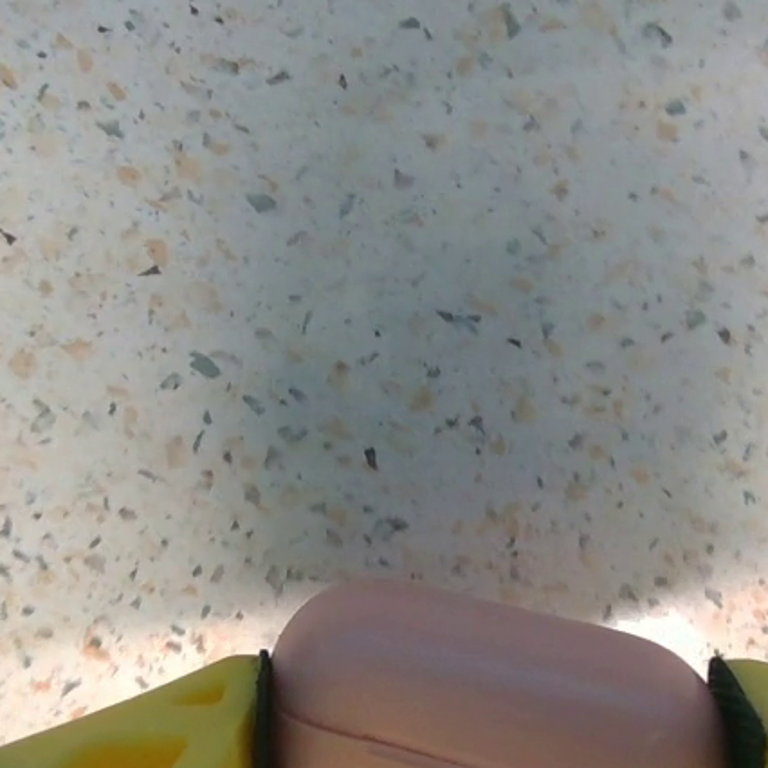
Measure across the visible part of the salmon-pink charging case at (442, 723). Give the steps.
True size: about 5.1 cm
Edge pixels: (276, 723), (718, 723)
Size in pixels = 718 - 276 = 442 px
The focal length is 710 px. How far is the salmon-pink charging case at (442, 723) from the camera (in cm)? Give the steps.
Distance = focal length * true size / size in pixels = 710 * 5.1 / 442 = 8.2 cm
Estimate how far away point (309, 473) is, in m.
0.11
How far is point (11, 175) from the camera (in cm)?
10.3
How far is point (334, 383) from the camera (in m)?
0.11
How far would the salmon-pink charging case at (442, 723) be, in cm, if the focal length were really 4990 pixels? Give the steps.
Distance = focal length * true size / size in pixels = 4990 * 5.1 / 442 = 57.6 cm
